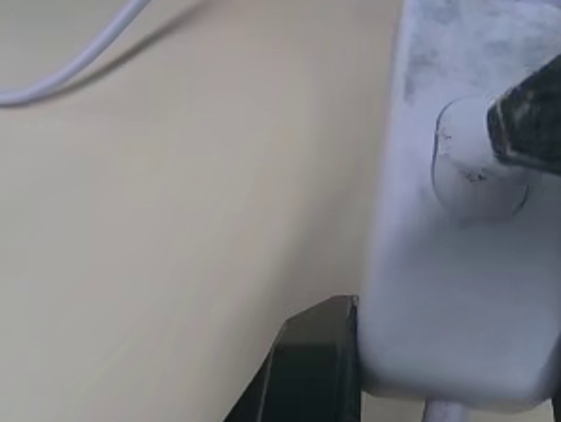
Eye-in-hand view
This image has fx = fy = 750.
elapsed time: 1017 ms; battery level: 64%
> Could you estimate how far the point at (463,197) is from the camera in millimeters? Return JSON.
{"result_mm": 88}
> How far away from the viewer does the point at (418,263) sit in millimeters? Return JSON.
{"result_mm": 87}
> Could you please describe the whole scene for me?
A white, rounded-edged object with an oval feature on its face sits at the right on a plain cream-coloured surface, and a white cord comes out of its lower end. Dark gripper fingers are close around it, one at the bottom and one at the right. Another stretch of white cord curves across the upper left corner.
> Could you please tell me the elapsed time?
1017 ms
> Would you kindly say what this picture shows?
It shows dark gripper fingers beside a white object with a cord, on a plain cream-coloured surface.
> In this picture, how far from the camera is the point at (541,78) in millimeters? Return JSON.
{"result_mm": 65}
